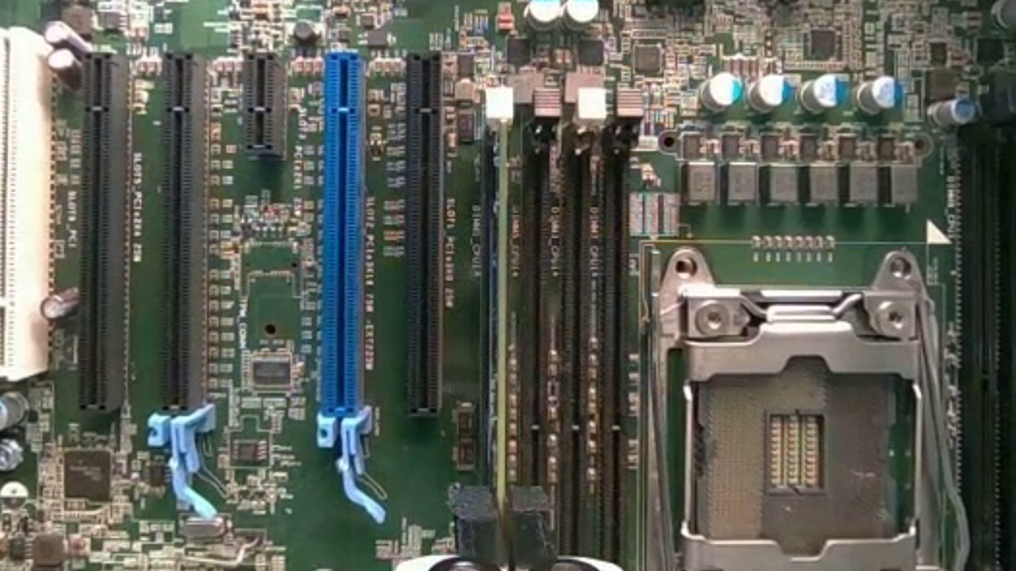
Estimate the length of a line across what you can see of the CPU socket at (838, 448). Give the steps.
Actual span ~ 6.6 cm
Opposite edges: (686, 446), (940, 450)
Span in the image = sqrt((940 - 686)**2 + (450 - 446)**2) = 254 px
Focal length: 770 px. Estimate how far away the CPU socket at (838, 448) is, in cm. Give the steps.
Distance = focal length * actual span / span in the image = 770 * 6.6 / 254 = 20.0 cm
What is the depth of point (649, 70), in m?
0.199
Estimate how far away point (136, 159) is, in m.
0.198
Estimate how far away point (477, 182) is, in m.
0.199
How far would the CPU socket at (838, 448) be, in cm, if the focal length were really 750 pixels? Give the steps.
Distance = focal length * actual span / span in the image = 750 * 6.6 / 254 = 19.5 cm
